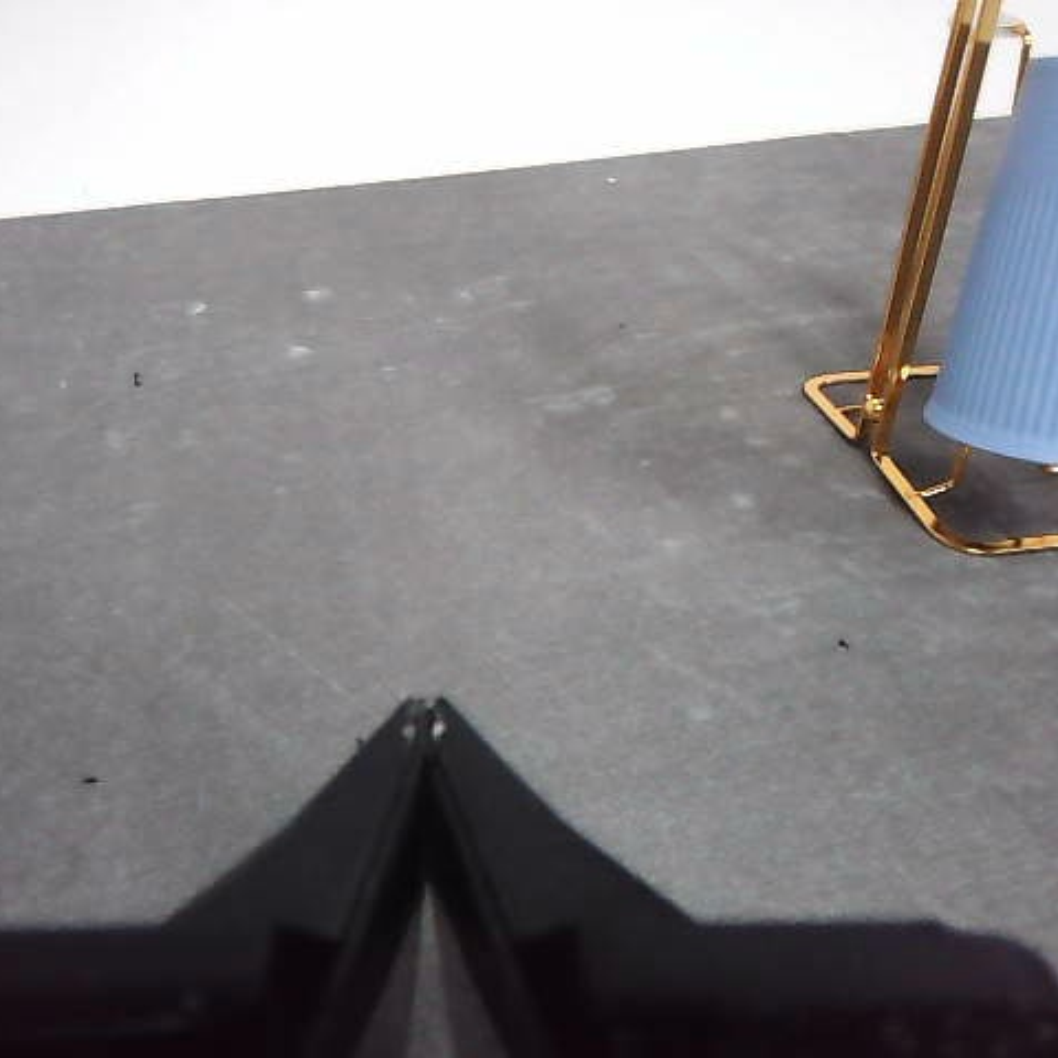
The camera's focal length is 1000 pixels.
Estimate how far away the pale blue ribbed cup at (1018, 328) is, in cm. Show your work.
Real span ~ 10.1 cm
Endpoints: (1018, 106), (1018, 457)
Span in pixels = 457 - 106 = 351 px
Distance from the camera = focal length * real span / span in pixels = 1000 * 10.1 / 351 = 28.8 cm
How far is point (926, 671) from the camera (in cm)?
29.1
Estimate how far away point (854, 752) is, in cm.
26.7
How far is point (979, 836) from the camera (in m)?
0.24
